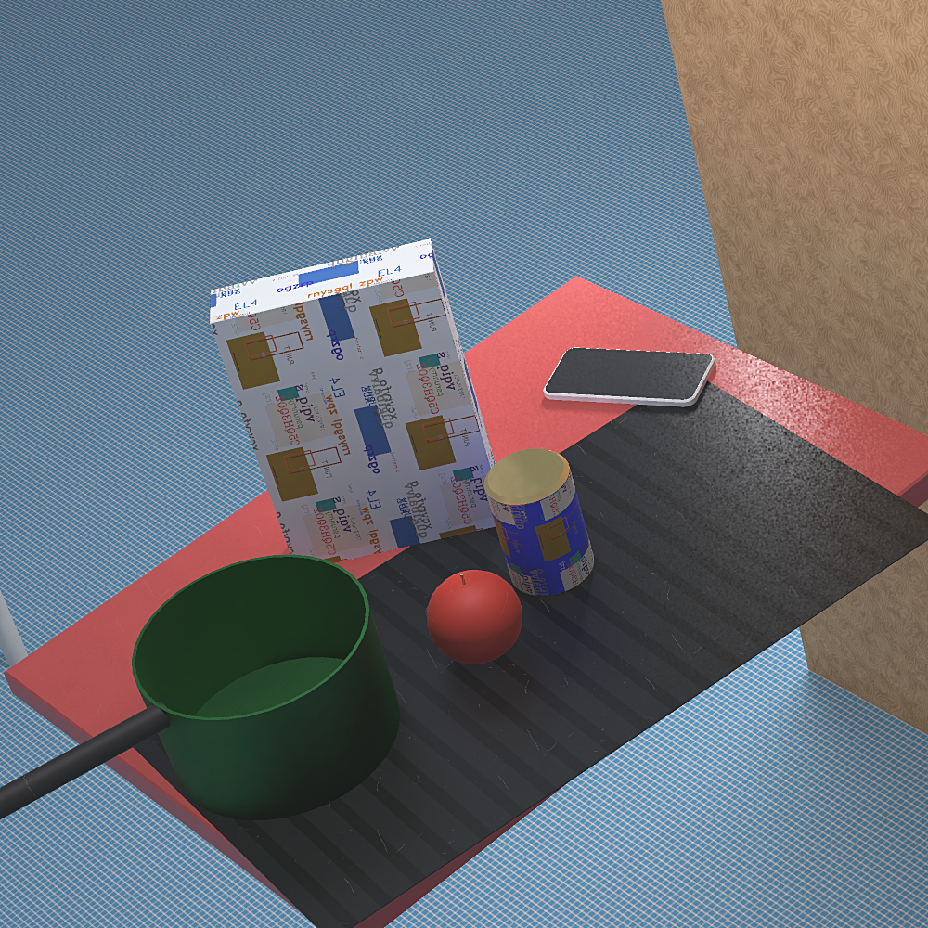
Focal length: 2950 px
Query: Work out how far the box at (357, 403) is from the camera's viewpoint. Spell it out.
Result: Two hundred fifty-three centimetres.
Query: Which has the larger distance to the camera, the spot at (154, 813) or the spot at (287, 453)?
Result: The spot at (154, 813).
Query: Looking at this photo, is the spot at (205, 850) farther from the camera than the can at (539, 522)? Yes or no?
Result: Yes.
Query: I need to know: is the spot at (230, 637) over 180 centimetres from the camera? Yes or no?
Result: Yes.
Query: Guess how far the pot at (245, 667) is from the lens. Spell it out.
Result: Two hundred fifty-three centimetres.
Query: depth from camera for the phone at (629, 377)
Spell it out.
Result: Two hundred seventy-four centimetres.
